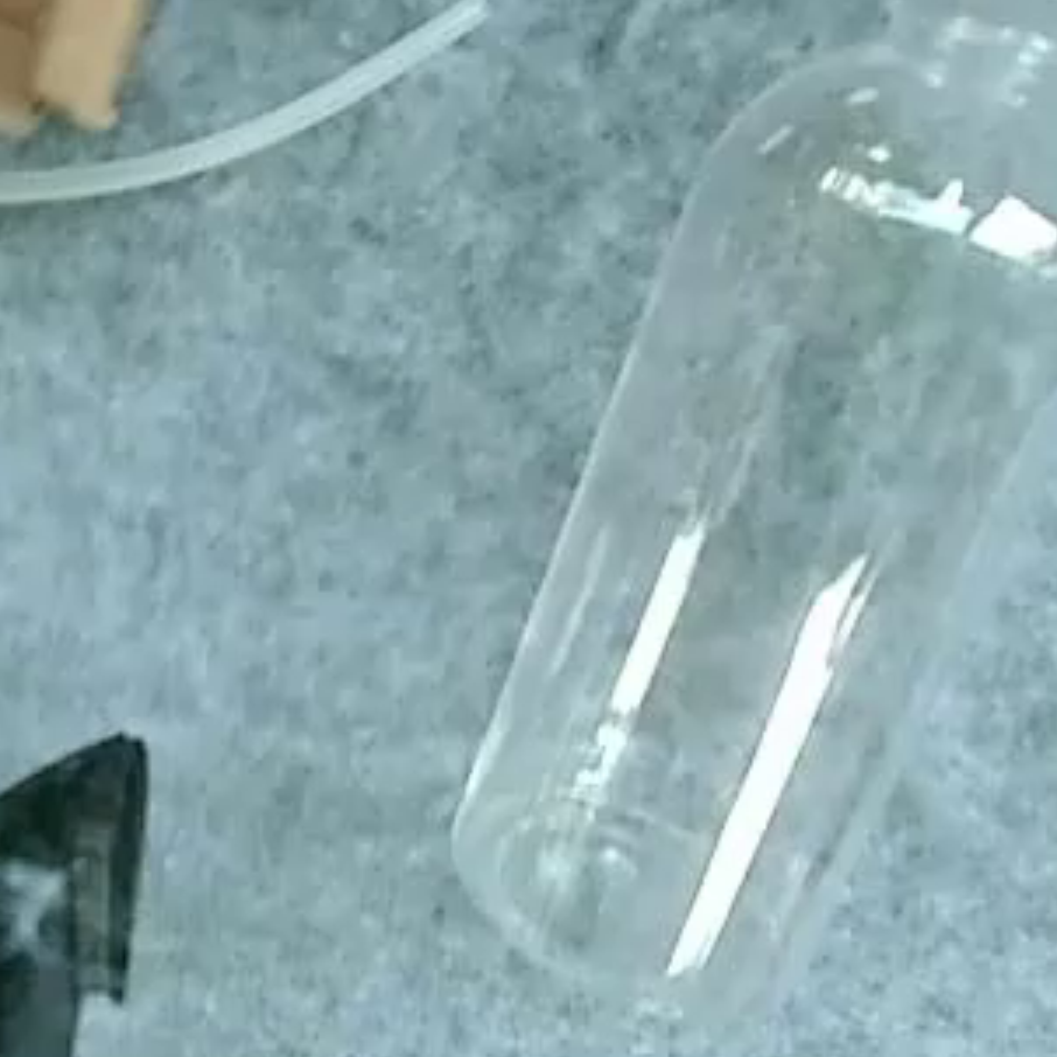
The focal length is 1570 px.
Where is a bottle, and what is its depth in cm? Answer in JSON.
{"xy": [873, 299], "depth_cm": 17.5}
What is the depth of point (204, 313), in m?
0.18
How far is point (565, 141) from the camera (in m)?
0.17
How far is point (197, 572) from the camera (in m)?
0.19
